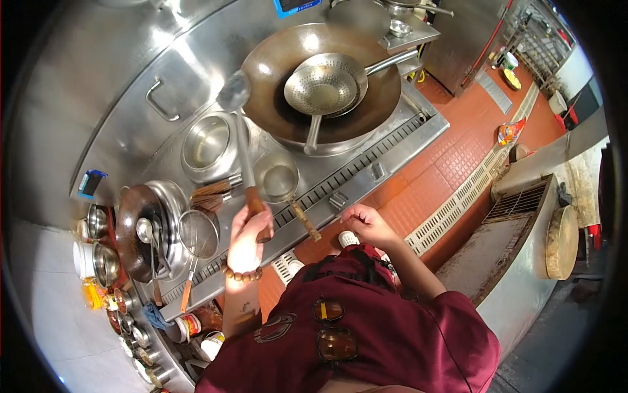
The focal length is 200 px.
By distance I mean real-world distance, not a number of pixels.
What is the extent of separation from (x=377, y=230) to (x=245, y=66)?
2.414ft

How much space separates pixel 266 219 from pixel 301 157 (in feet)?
1.750

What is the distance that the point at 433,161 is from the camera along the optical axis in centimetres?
142.6

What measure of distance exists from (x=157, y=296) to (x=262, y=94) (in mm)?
868

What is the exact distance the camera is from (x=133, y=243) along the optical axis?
77.8 centimetres

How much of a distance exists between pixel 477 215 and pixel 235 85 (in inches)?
77.36

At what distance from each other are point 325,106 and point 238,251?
0.647 m

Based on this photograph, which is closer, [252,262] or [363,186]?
[252,262]

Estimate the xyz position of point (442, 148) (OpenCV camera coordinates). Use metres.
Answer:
(1.186, -0.399, 1.441)

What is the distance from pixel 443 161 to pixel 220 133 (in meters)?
1.659

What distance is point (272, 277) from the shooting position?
56.74 inches

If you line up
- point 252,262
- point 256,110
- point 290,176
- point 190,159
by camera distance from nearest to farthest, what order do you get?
point 252,262 < point 256,110 < point 290,176 < point 190,159

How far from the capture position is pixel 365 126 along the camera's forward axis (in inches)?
22.92

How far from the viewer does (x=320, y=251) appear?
4.706 ft

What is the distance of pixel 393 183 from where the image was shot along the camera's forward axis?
4.617ft

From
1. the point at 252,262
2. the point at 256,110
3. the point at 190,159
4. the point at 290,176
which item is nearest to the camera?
the point at 252,262

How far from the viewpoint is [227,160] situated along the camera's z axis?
766mm

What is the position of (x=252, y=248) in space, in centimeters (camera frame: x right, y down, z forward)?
(-9.0, 9.0, 31.2)

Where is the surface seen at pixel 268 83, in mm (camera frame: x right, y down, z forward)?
(-154, -438, 704)

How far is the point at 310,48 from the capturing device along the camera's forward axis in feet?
2.299

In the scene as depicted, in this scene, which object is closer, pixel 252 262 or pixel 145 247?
pixel 252 262

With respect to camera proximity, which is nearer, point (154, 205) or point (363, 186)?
point (363, 186)

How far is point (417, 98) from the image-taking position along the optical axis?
0.731 metres
